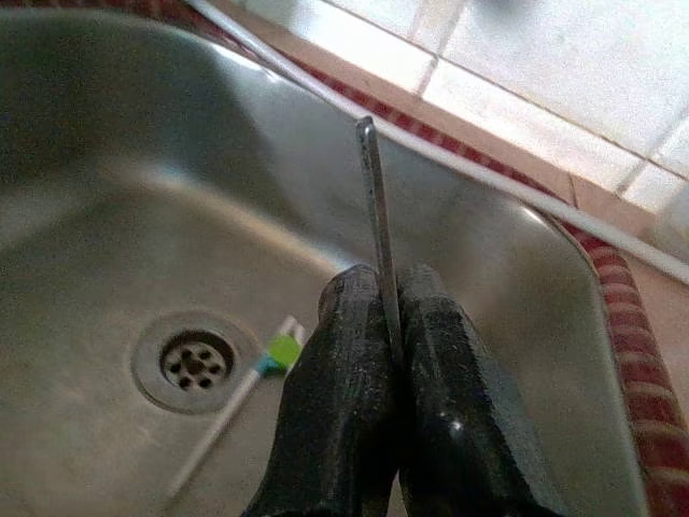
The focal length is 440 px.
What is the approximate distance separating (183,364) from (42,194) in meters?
0.179

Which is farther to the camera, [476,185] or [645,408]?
[476,185]

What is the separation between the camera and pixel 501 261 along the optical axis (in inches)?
12.18

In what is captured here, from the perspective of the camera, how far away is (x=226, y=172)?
37.3 centimetres

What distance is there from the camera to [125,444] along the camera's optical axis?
0.246 m

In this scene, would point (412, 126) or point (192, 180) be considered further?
point (192, 180)

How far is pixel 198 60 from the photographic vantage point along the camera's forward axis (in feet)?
1.094

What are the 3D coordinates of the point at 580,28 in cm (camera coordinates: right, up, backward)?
(18.0, 17.0, -32.4)

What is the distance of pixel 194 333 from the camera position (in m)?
0.307

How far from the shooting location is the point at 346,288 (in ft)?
0.264

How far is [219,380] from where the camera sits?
0.939ft

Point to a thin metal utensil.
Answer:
[377, 215]

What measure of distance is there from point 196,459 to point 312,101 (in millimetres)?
252

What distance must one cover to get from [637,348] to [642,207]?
0.217 meters

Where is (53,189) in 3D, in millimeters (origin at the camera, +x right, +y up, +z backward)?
(-230, 50, -338)

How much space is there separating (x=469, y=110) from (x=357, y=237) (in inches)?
5.89

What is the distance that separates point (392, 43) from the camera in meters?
0.371

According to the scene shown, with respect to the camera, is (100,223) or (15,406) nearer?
(15,406)
